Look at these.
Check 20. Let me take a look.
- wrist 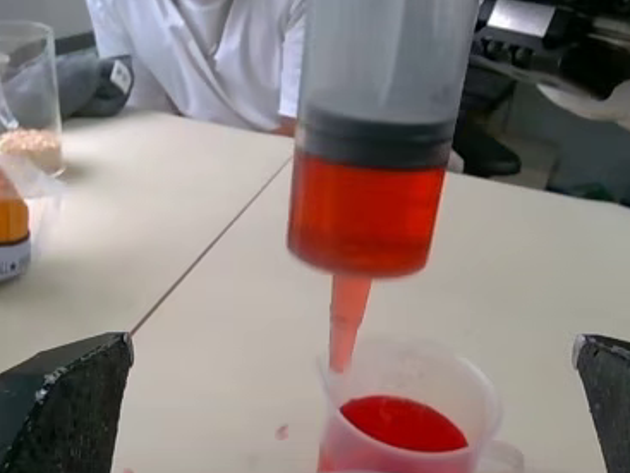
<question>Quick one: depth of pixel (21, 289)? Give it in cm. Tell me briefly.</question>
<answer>That's 45.0 centimetres.</answer>
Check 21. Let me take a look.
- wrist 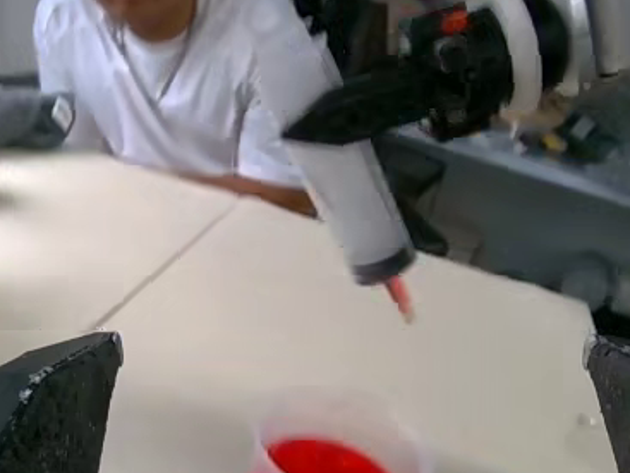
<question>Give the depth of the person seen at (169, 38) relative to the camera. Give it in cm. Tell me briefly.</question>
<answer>That's 98.0 centimetres.</answer>
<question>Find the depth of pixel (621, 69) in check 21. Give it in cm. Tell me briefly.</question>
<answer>It's 32.2 centimetres away.</answer>
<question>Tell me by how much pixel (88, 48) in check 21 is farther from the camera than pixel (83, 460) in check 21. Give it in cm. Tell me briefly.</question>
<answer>93.0 centimetres more distance.</answer>
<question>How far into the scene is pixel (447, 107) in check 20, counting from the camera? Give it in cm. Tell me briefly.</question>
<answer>16.6 centimetres from the camera.</answer>
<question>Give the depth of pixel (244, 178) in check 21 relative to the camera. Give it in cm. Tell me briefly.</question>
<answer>Around 100.3 centimetres.</answer>
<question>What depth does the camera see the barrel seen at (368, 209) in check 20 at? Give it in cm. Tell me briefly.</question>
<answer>Approximately 17.4 centimetres.</answer>
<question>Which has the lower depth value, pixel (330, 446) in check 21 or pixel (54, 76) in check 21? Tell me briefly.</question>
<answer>It looks like pixel (330, 446) in check 21 is nearer.</answer>
